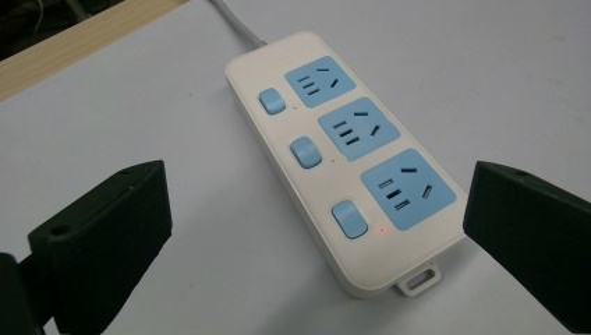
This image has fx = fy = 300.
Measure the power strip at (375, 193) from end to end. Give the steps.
Physical size ≈ 17.2 cm
Opposite edges: (286, 38), (429, 285)
Apparent size = √((429 - 286)² + (285 - 38)²) = 285 px
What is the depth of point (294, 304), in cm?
15.2
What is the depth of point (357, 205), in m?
0.14
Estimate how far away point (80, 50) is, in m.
0.29
